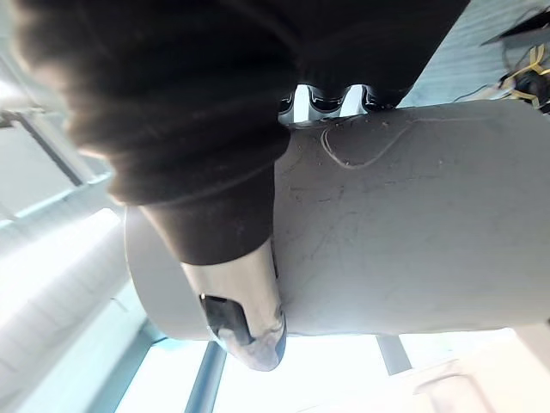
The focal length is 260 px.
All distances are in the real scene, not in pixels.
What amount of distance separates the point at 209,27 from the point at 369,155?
0.05m

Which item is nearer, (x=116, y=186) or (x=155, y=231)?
(x=116, y=186)

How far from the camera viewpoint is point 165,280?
8.8 cm

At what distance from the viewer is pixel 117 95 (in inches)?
1.75

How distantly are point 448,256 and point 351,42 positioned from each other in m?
0.06

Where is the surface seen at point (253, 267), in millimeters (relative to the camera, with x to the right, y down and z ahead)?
(-4, 13, 67)

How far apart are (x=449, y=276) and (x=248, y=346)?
5.9 cm

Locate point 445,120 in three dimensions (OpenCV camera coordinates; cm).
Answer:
(5.4, -3.0, 8.1)

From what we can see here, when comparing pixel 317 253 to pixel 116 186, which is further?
pixel 317 253

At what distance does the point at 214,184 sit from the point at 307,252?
37 mm

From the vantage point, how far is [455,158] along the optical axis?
0.247 feet

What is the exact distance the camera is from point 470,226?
0.07 m

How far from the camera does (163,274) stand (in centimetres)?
8.8

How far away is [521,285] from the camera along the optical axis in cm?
7.0

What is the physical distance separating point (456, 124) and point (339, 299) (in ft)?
0.21

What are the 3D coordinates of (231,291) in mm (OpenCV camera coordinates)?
(-10, 19, 67)

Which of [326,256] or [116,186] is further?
[326,256]

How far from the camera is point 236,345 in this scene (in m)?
0.07

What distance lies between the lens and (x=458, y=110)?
0.08 metres

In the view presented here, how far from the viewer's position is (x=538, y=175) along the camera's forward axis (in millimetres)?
71

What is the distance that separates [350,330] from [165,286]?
6.2cm
